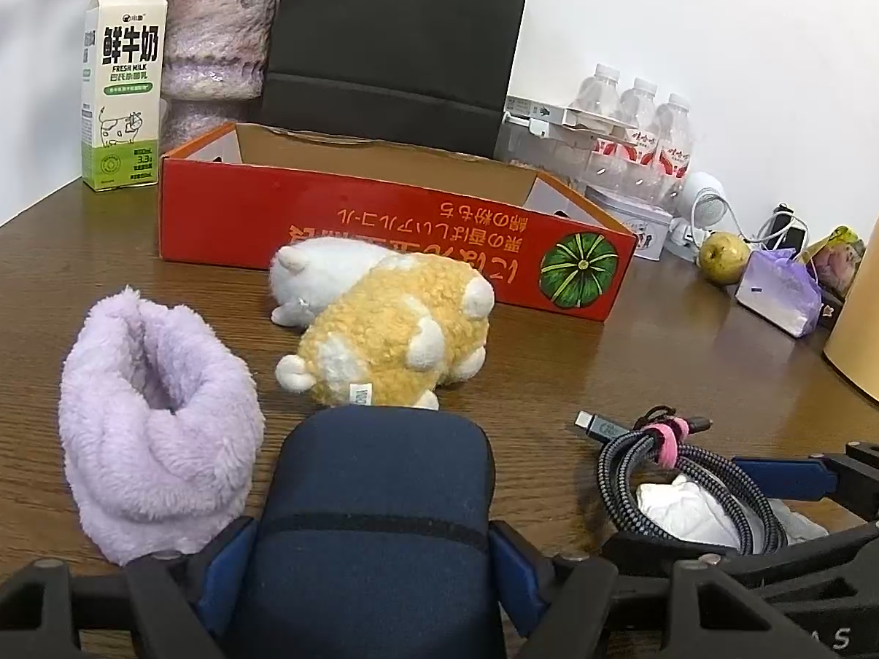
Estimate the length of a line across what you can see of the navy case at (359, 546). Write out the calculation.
True size ≈ 5.9 cm
Opposite edges: (253, 544), (489, 549)
Size in pixels = sqrt((489 - 253)^2 + (549 - 544)^2) = 236 px
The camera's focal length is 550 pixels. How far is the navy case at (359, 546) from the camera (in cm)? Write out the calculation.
Depth = focal length * true size / size in pixels = 550 * 5.9 / 236 = 13.8 cm
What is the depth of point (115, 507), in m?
0.128
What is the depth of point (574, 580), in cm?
9.1
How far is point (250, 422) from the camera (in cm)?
14.6
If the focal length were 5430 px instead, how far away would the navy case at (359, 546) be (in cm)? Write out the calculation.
Depth = focal length * true size / size in pixels = 5430 * 5.9 / 236 = 135.8 cm
